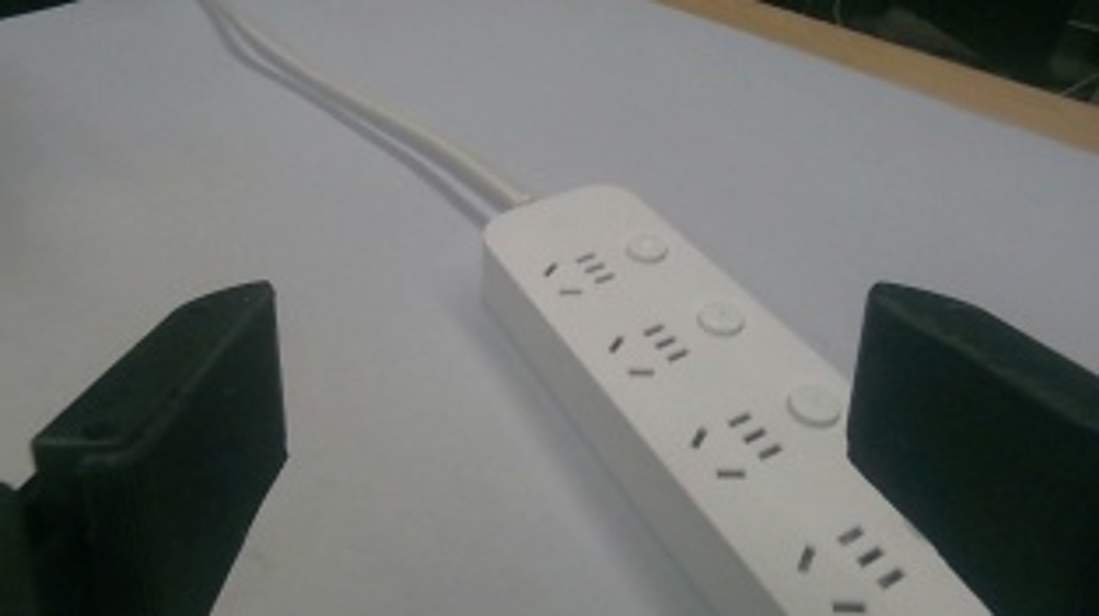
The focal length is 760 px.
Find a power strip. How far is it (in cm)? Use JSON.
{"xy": [705, 397], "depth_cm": 22.5}
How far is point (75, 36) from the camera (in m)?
0.515
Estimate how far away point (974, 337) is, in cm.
8.1
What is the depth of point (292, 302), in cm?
30.7
